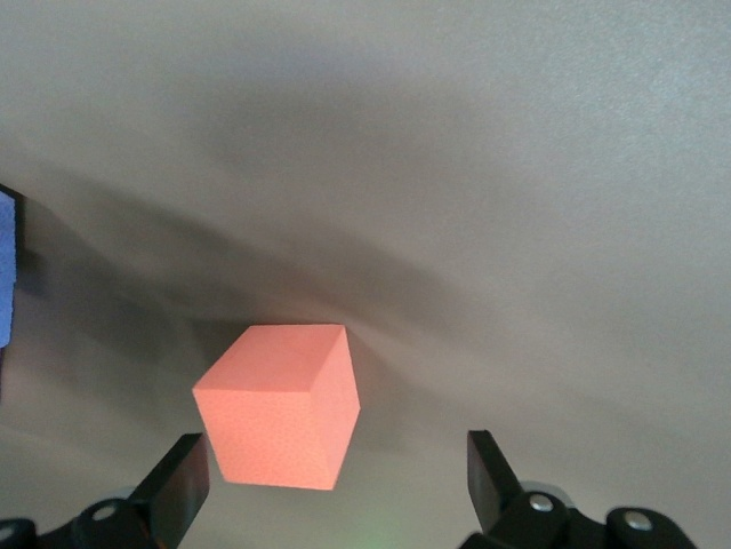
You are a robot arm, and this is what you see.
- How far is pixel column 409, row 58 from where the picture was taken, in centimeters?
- roughly 18.4 cm
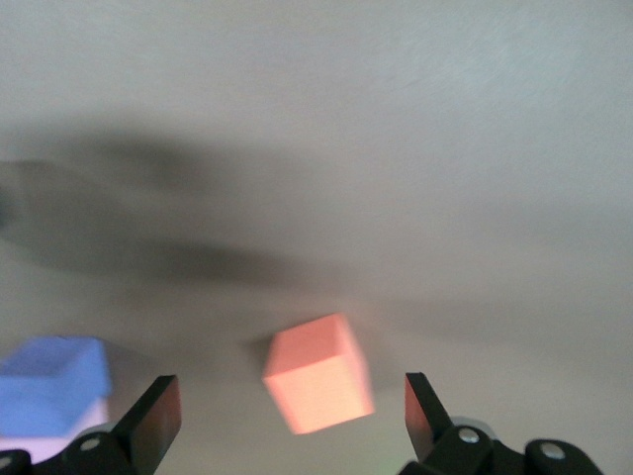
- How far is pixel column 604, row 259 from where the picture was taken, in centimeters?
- roughly 30.5 cm
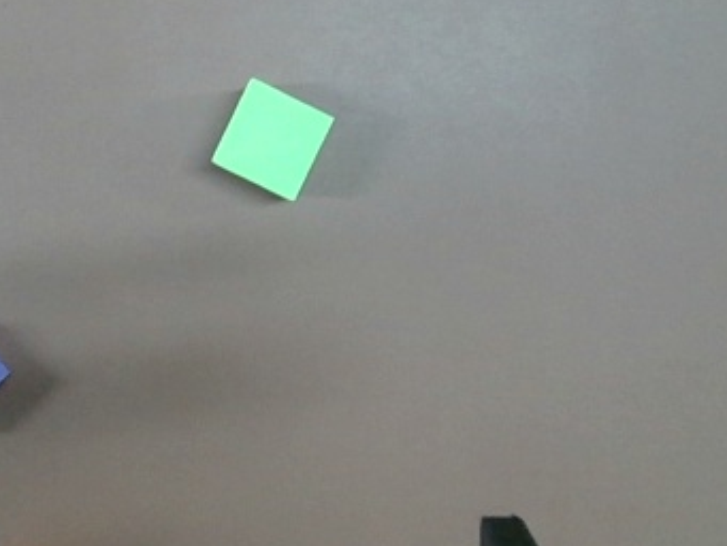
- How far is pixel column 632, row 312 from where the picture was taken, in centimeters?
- roughly 62.8 cm
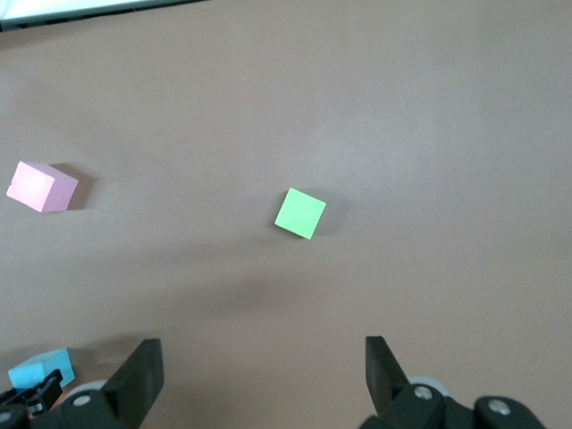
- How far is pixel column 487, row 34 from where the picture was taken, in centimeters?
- roughly 55.0 cm
